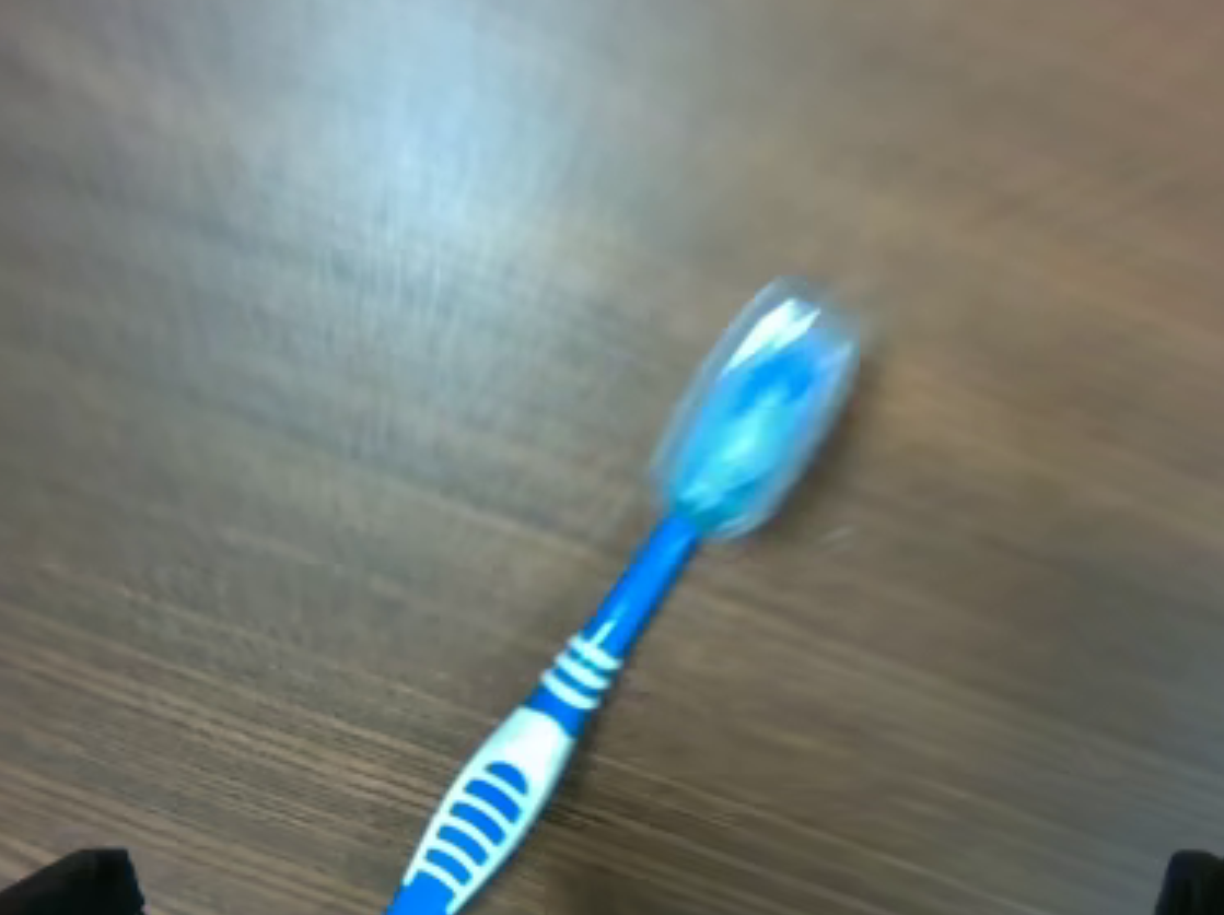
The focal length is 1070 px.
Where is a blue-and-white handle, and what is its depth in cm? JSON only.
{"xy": [506, 782], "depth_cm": 16.5}
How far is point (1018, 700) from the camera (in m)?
0.169
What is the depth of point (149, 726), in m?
0.185
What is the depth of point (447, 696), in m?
0.179
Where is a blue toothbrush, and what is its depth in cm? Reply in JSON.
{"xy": [756, 414], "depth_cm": 14.5}
